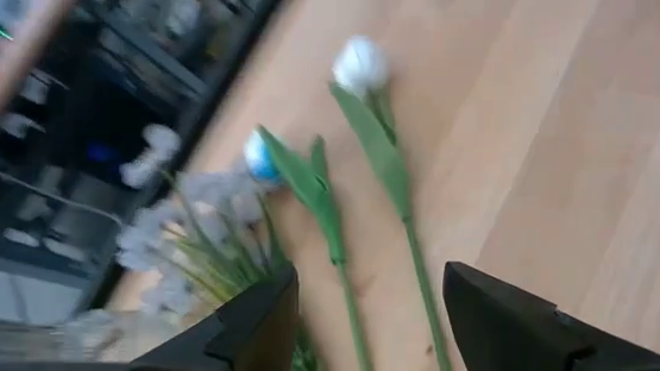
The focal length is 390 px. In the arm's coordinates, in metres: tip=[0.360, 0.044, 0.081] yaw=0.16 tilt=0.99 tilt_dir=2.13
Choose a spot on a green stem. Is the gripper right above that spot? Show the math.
Green stem: pixel (427, 293)
Going straight down, the gripper lands at: (462, 347)
Error right in the image ≈ -0.013 m
Error up in the image ≈ 0.028 m
Image right, in the arm's axes = (cos(yaw), sin(yaw)) = (cos(0.16), sin(0.16)) = (0.987, 0.159)
Image up, in the arm's axes = (-sin(yaw), cos(yaw)) = (-0.159, 0.987)
Move = error right * image right + error up * image up = -0.013 * (0.987, 0.159) + 0.028 * (-0.159, 0.987) = (-0.017, 0.026) m
Target = tip + move = (0.360, 0.044) + (-0.017, 0.026) = (0.343, 0.070) m
Length of the move = sqrt((-0.017)^2 + 0.026^2) = 0.031 m
Lined up (within 0.02 m)? 0.031 >= 0.02, so no
